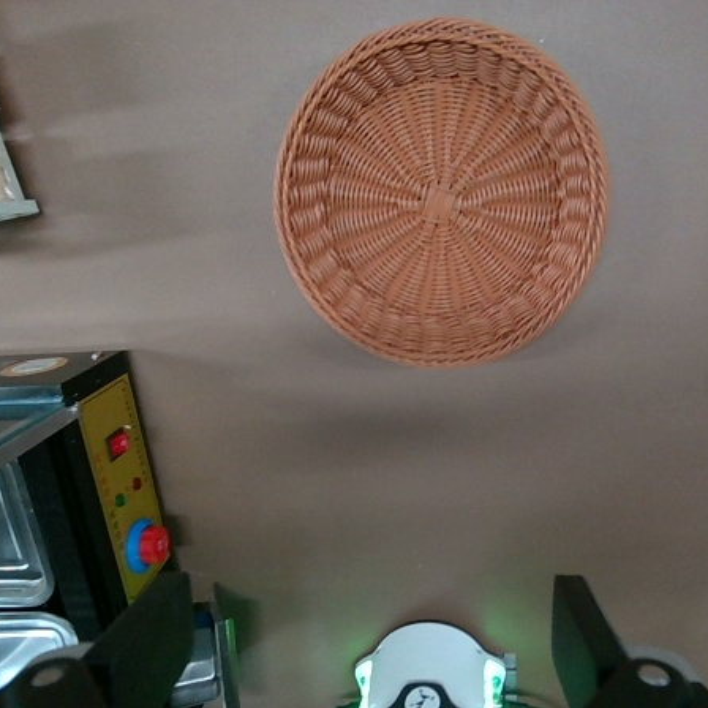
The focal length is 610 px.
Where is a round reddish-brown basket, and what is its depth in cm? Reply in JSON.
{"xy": [441, 180], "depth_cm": 57.0}
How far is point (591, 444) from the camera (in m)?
0.660
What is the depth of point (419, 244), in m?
0.591
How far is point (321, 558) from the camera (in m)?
0.729
